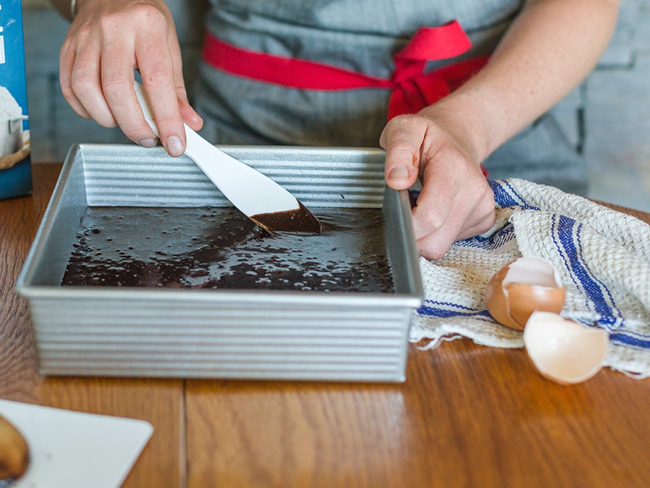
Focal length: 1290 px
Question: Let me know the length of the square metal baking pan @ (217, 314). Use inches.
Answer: That's around 8.5 in.

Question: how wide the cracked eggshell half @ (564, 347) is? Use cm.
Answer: I'd say 4.8 cm.

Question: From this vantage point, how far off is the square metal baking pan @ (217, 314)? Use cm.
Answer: Approximately 68.3 cm.

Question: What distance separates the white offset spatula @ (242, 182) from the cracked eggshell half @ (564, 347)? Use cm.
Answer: Roughly 23.6 cm.

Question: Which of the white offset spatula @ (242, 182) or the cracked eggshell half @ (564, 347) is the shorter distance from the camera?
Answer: Should be the cracked eggshell half.

